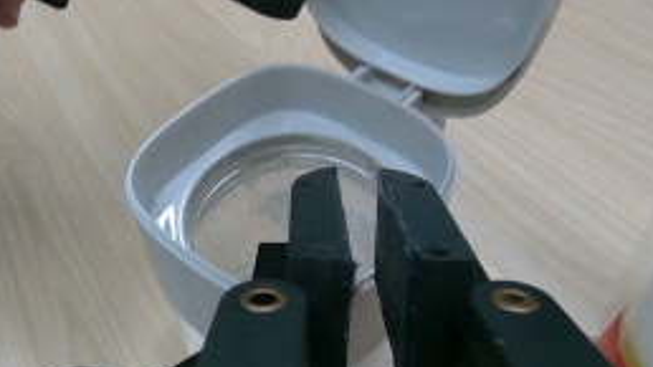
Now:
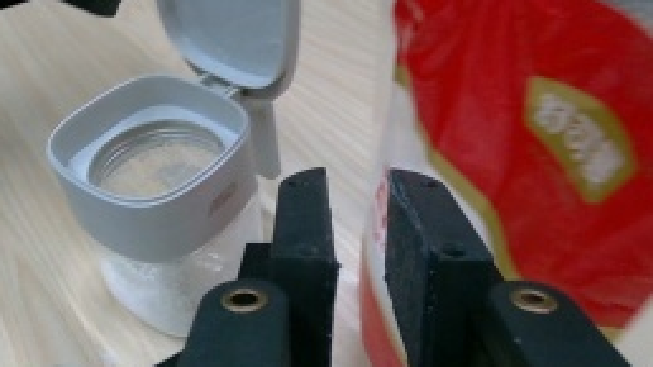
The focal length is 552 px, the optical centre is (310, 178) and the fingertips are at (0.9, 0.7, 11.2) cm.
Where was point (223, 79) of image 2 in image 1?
[397, 76]
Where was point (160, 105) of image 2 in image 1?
[289, 110]
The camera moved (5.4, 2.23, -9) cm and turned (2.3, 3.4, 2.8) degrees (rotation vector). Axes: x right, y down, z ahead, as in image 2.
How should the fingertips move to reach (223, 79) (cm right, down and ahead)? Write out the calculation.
Same point in image 1: (397, 76)
Lens distortion: small
With the camera's turn undone = (397, 76) rotated by (-2.3, -3.4, -2.8) degrees = (359, 96)
Disparity in x = 359 - 223 = 136 px
Pixels from centre = 359 - 310 = 49 px
Depth = (focal length * move right - pixels from centre * move ahead) / disparity = (552 * 5.4 - 49 * (-9)) / 136 = (2980.8 - (-441)) / 136 = 3421.8 / 136 = 25.2 cm
Right of the camera = (x - centre x) * depth / focal length = (223 - 310) * 25.2 / 552 = -4.0 cm
Down from the camera = (y - centre y) * depth / focal length = (79 - 178) * 25.2 / 552 = -4.5 cm
From the fingertips = (right, down, depth) - fingertips = (-4.0, -4.5, 25.2) - (0.9, 0.7, 11.2) = (-4.9, -5.2, 14.0) cm
If I closed now, would that point be between the fingertips? no
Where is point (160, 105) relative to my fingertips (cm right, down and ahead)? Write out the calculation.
Same point in image 1: (289, 110)
Lens distortion: small
With the camera's turn undone = (289, 110) rotated by (-2.3, -3.4, -2.8) degrees = (253, 134)
Disparity in x = 253 - 160 = 93 px
Pixels from centre = 253 - 310 = -57 px
Depth = (focal length * move right - pixels from centre * move ahead) / disparity = (552 * 5.4 - (-57) * (-9)) / 93 = (2980.8 - 513) / 93 = 2467.8 / 93 = 26.5 cm
Right of the camera = (x - centre x) * depth / focal length = (160 - 310) * 26.5 / 552 = -7.2 cm
Down from the camera = (y - centre y) * depth / focal length = (105 - 178) * 26.5 / 552 = -3.5 cm
From the fingertips = (right, down, depth) - fingertips = (-7.2, -3.5, 26.5) - (0.9, 0.7, 11.2) = (-8.1, -4.2, 15.3) cm
If I closed now, would that point be between the fingertips? no
